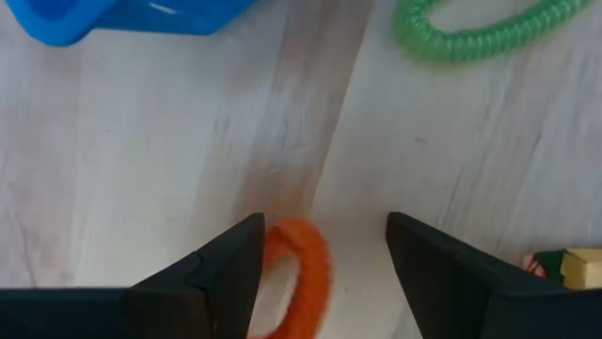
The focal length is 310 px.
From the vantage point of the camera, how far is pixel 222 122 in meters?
0.109

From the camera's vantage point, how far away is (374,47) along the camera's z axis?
0.100 metres

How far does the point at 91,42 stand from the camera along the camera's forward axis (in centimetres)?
11.0

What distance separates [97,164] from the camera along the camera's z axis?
11.7cm

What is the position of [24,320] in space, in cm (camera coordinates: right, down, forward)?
(-3.2, 1.7, 3.5)

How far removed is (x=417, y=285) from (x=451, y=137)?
0.049 m

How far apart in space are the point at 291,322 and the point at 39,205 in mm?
111

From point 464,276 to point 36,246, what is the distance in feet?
0.515

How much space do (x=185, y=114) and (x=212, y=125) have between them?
1.1 cm

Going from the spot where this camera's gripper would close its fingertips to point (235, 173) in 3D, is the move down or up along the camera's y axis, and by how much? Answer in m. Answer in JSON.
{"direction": "up", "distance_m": 0.019}

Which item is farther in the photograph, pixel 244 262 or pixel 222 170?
pixel 222 170

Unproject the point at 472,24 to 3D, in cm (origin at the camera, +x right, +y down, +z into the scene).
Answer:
(5.3, -4.6, 9.5)

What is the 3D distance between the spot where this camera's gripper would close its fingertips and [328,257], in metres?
0.012

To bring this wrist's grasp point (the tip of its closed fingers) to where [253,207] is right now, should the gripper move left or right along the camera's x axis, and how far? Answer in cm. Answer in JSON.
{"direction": "left", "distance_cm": 2.8}

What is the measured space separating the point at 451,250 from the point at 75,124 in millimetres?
135

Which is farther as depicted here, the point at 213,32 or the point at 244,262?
the point at 213,32

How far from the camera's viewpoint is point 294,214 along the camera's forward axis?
4.33 inches

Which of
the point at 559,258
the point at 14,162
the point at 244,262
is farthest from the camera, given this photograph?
the point at 14,162

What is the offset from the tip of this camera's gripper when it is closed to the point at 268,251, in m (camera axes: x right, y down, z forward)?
(-0.023, 0.010, 0.002)

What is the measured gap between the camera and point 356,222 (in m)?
0.108

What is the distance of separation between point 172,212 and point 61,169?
0.048 meters

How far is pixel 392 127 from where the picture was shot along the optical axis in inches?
4.04

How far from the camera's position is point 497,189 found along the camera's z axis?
0.333 feet

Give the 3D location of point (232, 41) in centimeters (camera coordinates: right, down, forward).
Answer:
(-2.4, -4.5, 10.5)

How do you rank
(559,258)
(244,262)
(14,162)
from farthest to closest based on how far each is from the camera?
(14,162) → (559,258) → (244,262)

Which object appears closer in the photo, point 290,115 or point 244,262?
point 244,262

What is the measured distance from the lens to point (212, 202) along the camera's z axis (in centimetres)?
11.3
